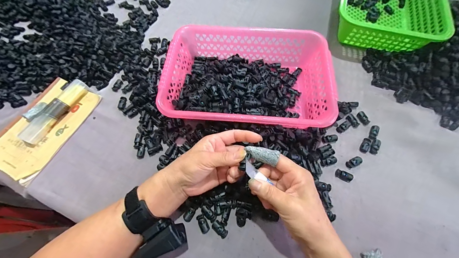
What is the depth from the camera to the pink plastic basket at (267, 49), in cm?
39.5
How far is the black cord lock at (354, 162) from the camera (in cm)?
36.9
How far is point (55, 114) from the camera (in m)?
0.41
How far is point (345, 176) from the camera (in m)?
0.35
